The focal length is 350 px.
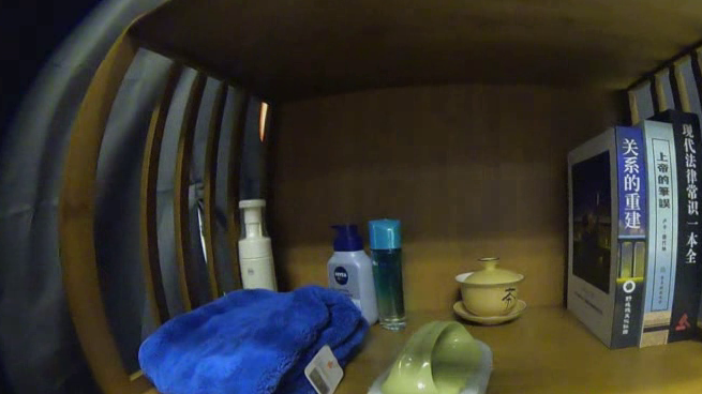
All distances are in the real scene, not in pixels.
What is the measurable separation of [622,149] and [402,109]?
0.335 metres

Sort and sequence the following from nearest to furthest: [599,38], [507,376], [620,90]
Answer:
1. [507,376]
2. [599,38]
3. [620,90]

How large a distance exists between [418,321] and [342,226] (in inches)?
6.94

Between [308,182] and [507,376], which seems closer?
[507,376]

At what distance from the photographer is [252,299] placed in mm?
366

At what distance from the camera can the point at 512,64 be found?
1.348 feet

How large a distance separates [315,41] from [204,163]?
20.4 cm

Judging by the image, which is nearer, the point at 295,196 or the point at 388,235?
the point at 388,235

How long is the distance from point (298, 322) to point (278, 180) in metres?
0.355

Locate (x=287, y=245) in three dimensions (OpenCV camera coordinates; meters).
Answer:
(-0.106, 0.084, 0.570)

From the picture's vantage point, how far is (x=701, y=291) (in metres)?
0.206

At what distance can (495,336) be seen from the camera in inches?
13.18

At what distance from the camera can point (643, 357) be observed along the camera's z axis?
20.0 centimetres

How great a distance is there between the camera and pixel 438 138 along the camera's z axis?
507 millimetres

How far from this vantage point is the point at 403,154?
1.711 ft

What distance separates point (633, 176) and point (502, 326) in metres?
0.256

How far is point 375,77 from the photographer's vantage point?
49.3cm

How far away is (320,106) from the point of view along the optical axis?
1.875 ft

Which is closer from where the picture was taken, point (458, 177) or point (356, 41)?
point (356, 41)

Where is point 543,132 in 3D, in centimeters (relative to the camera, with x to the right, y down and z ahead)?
(27.0, -12.3, 45.9)

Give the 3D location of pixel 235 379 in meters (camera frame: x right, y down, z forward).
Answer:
(-0.091, 0.127, 0.201)

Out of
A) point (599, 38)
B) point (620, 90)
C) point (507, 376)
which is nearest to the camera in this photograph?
point (507, 376)

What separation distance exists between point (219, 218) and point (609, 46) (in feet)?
1.737
